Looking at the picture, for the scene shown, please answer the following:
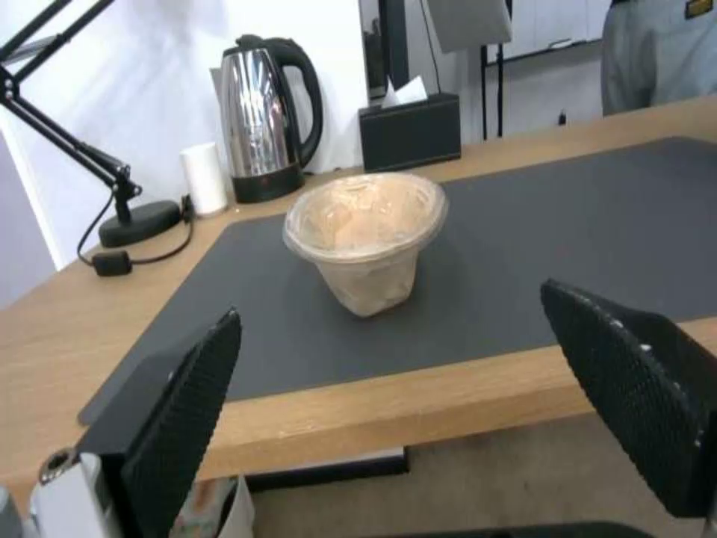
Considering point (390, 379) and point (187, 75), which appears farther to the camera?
point (187, 75)

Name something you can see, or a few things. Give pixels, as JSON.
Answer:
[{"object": "bowl", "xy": [367, 238]}]

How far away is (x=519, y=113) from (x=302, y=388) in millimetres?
2956

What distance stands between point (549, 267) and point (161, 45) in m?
0.84

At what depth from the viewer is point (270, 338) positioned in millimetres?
322

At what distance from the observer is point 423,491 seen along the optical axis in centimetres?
110.5

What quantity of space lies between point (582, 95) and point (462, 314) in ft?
9.87

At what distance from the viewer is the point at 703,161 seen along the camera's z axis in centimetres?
48.6

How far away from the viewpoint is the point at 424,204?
0.36 metres

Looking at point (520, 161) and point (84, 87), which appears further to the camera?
point (84, 87)

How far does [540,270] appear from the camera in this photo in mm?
332

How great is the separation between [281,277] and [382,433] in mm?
236

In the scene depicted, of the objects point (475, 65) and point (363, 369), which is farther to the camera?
point (475, 65)

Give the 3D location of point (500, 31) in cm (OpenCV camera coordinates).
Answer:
(62.8, -78.9, 156.9)

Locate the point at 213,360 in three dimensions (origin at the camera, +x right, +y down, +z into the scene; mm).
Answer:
(-38, 18, 97)

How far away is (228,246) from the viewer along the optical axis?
0.55 meters

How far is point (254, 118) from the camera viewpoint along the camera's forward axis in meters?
0.69

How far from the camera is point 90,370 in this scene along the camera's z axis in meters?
0.33
